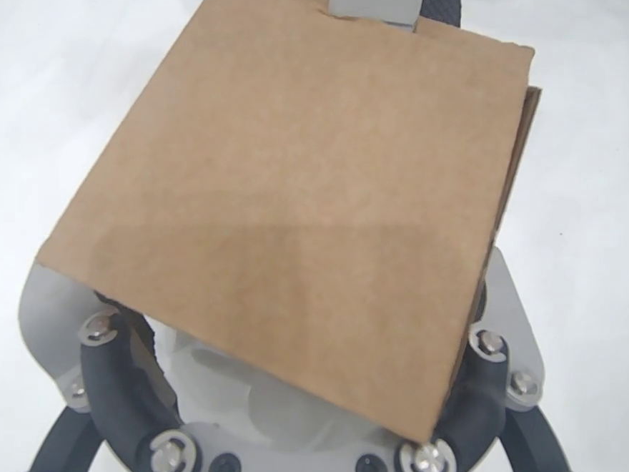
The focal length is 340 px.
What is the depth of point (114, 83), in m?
0.180
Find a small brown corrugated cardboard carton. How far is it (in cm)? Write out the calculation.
Pixel: (299, 196)
Endpoints: (143, 92), (488, 253)
Size in pixels = √((488 − 143)² + (253 − 92)²) = 381 px
True size ≈ 8.5 cm
Distance from the camera = focal length × true size / size in pixels = 340 × 8.5 / 381 = 7.6 cm
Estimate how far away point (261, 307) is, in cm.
6.6
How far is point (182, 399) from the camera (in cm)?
13.1
